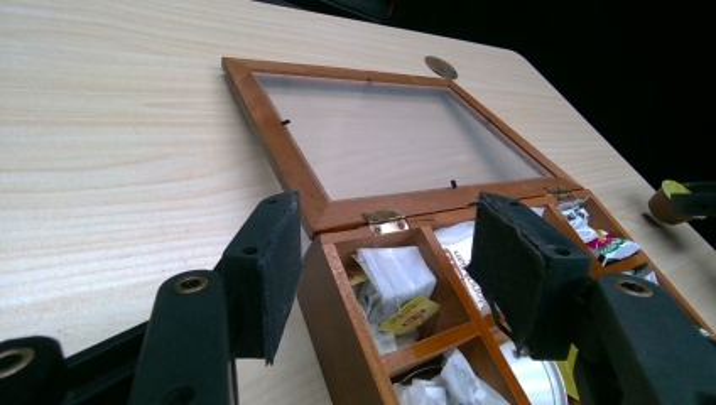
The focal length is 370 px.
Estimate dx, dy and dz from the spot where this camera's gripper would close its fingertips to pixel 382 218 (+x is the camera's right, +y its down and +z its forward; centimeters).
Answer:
(0.4, 0.1, 8.8)

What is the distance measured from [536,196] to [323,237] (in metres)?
0.182

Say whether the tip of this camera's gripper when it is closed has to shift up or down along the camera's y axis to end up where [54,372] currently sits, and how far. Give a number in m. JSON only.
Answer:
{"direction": "down", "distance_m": 0.018}

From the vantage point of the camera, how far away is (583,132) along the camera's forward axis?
0.532 metres

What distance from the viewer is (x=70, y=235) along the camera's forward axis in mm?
182

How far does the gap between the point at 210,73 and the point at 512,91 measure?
0.411 m

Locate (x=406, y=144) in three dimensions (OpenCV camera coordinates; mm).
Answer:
(44, -54, 341)

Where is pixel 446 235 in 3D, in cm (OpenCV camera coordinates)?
(5.5, 2.0, 22.7)

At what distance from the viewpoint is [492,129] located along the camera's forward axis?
1.201ft

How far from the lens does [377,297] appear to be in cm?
17.5

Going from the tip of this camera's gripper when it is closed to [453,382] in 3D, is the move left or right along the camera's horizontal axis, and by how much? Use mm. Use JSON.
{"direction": "right", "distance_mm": 33}

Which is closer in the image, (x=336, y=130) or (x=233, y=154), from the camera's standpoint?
(x=233, y=154)

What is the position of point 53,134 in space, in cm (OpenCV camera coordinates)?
(-17.8, -4.0, 21.2)

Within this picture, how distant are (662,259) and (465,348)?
1.151ft

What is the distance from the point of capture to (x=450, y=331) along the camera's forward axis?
170mm

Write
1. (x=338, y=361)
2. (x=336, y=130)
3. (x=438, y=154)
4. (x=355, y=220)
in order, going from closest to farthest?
(x=338, y=361)
(x=355, y=220)
(x=336, y=130)
(x=438, y=154)

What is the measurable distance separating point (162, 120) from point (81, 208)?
0.083 m

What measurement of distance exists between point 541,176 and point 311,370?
257 millimetres

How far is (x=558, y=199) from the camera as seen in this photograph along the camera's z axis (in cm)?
28.4

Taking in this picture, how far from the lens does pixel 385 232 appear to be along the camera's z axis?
7.72 inches

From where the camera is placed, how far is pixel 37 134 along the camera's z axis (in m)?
0.208

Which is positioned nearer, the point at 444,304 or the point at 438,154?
the point at 444,304

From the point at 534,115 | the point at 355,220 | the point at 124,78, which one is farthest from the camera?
the point at 534,115

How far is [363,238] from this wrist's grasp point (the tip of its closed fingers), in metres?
0.076

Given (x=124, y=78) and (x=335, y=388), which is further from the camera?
(x=124, y=78)

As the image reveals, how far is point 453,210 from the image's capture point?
23.2 cm

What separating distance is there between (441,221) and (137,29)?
0.938ft
